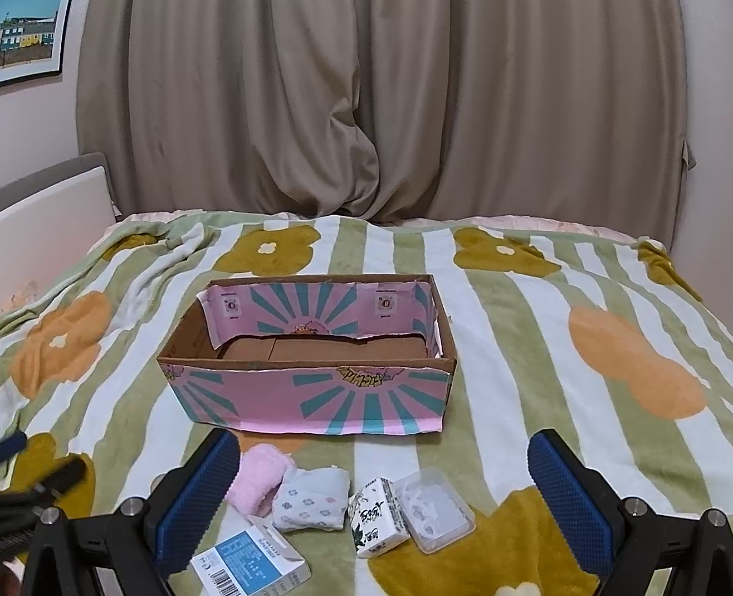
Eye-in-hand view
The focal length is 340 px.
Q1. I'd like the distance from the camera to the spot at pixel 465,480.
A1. The depth is 11.6 inches.

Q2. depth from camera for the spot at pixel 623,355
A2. 15.0 inches.

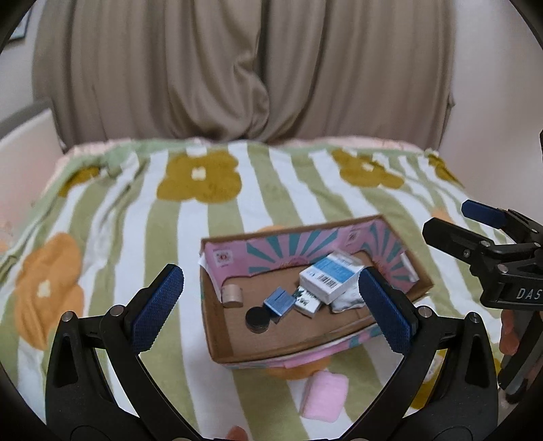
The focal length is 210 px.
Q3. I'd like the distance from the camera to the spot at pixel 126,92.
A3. The depth is 19.8 inches.

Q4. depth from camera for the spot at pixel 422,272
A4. 10.5 inches.

